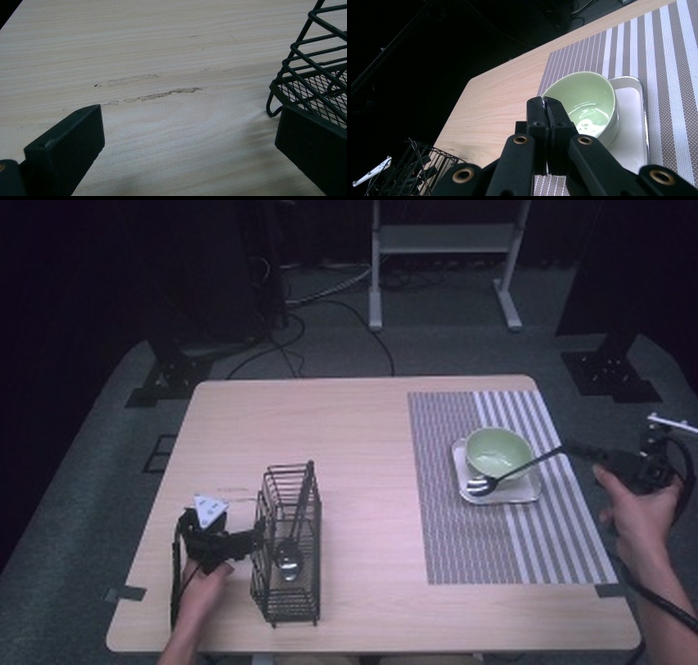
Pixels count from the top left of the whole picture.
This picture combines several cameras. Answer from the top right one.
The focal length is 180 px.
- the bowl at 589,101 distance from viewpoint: 0.268m
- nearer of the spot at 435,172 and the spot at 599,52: the spot at 599,52
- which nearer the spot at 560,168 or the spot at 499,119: the spot at 560,168
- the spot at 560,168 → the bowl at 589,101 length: 0.206m
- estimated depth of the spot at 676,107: 0.209m
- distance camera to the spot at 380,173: 0.435m
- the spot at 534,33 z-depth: 1.684m
